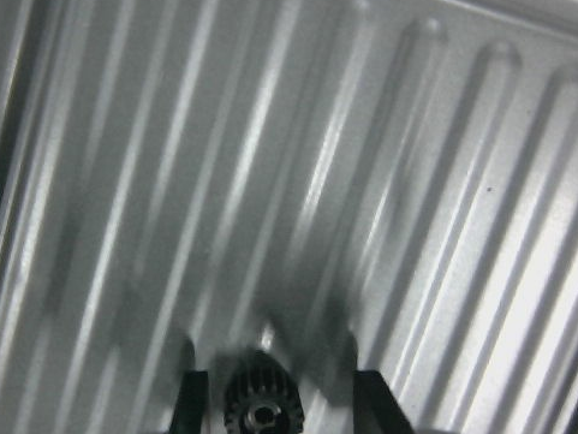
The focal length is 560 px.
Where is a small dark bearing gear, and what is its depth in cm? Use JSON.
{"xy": [262, 406], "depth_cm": 14.9}
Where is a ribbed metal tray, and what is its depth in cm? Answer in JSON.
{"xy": [326, 137], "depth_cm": 14.8}
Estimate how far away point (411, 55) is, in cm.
14.5
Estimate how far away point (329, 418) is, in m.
0.160
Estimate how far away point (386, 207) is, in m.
0.151
